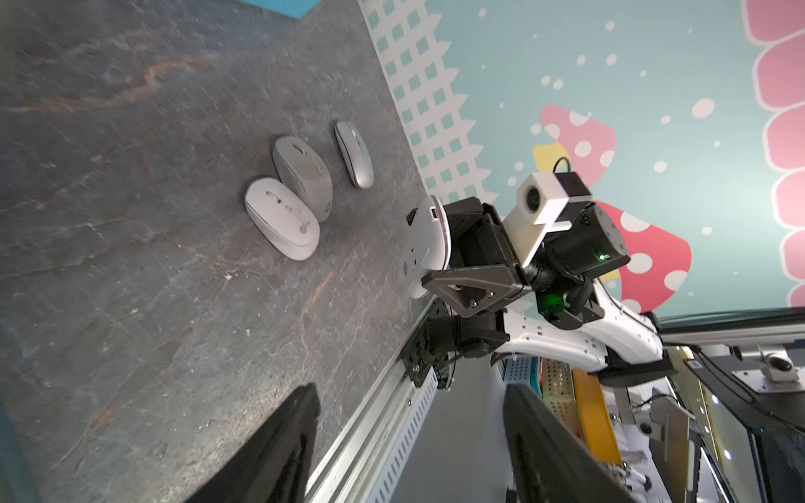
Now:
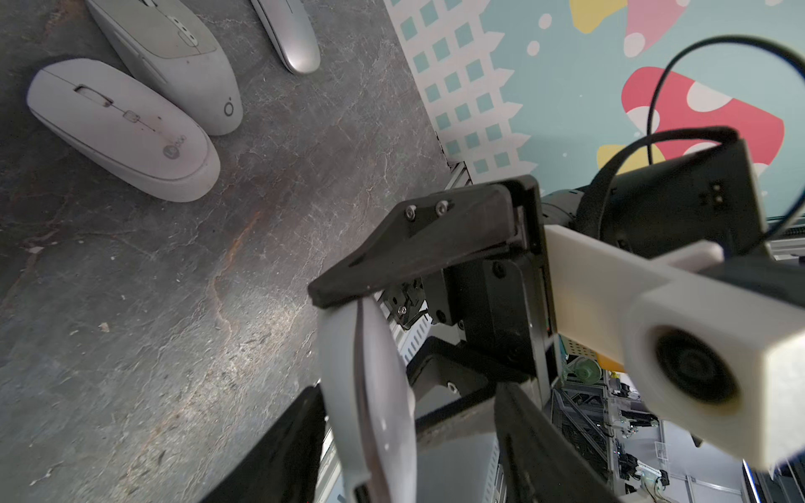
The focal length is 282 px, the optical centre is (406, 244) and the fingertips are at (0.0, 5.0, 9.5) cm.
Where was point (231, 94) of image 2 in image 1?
[330, 198]
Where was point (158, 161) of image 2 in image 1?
[296, 234]
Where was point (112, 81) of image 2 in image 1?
[281, 190]
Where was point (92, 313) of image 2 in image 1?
[244, 321]
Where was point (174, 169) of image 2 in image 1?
[302, 239]
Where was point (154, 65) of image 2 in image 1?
[301, 182]
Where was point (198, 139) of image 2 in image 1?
[314, 223]
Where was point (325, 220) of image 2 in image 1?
[367, 286]
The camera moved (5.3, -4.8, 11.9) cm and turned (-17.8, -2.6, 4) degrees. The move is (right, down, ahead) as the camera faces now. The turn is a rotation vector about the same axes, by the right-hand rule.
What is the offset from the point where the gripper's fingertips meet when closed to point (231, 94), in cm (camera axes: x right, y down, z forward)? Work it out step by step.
In image 1: (330, 198)
Lens distortion: small
With the camera's turn undone = (330, 198) rotated by (17.8, 2.6, -4) degrees = (330, 107)
Parallax in x = 330 - 231 = 99 px
Pixels from centre = 330 - 406 = -76 px
Depth = (focal length × move right - pixels from centre × move ahead) / parallax = (282 × 5.3 - (-76) × 11.9) / 99 = (1494.6 - (-904.4)) / 99 = 2399 / 99 = 24.2 cm
Right of the camera ≈ -15.1 cm
Down from the camera ≈ -12.0 cm
Offset = (right, down, depth) - fingertips = (-15.1, -12.0, 24.2) - (0.0, 5.0, 9.5) = (-15.1, -17.0, 14.7) cm
Between the fingers? no
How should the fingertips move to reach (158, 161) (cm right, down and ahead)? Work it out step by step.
In image 1: (296, 234)
Lens distortion: small
With the camera's turn undone = (296, 234) rotated by (17.8, 2.6, -4) degrees = (301, 151)
Parallax in x = 301 - 158 = 143 px
Pixels from centre = 301 - 406 = -105 px
Depth = (focal length × move right - pixels from centre × move ahead) / parallax = (282 × 5.3 - (-105) × 11.9) / 143 = (1494.6 - (-1249.5)) / 143 = 2744.1 / 143 = 19.2 cm
Right of the camera ≈ -17.0 cm
Down from the camera ≈ -5.3 cm
Offset = (right, down, depth) - fingertips = (-17.0, -5.3, 19.2) - (0.0, 5.0, 9.5) = (-17.0, -10.3, 9.7) cm
Between the fingers? no
